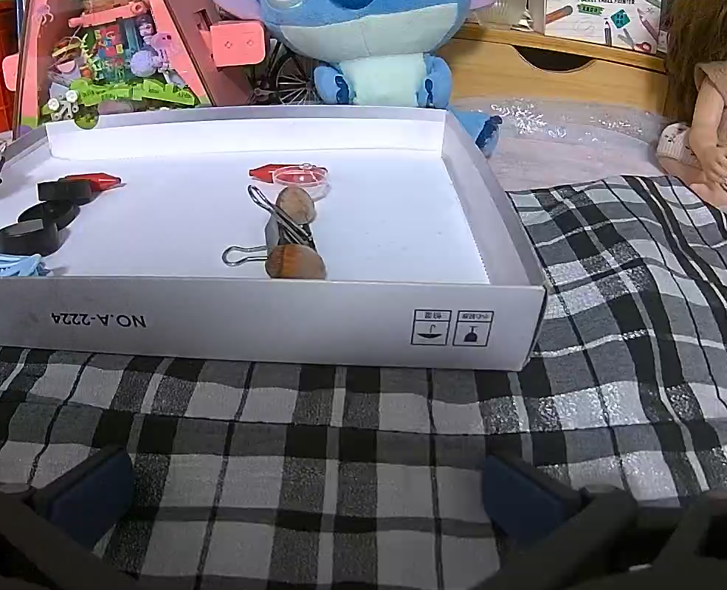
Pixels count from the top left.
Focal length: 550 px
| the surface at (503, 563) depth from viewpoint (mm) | 127 |
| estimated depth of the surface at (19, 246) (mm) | 234 |
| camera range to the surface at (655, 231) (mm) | 259 |
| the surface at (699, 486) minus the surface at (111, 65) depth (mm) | -212 |
